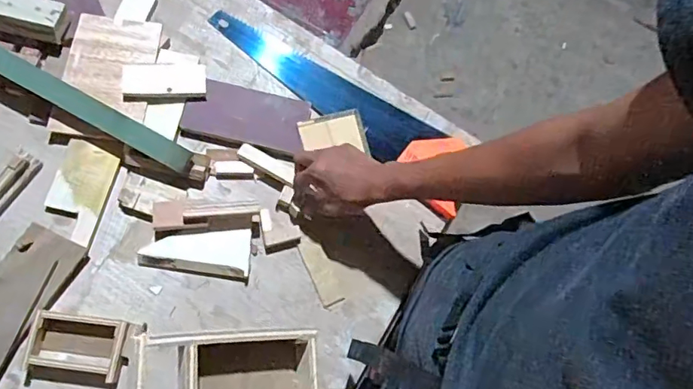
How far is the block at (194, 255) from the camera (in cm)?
71.9
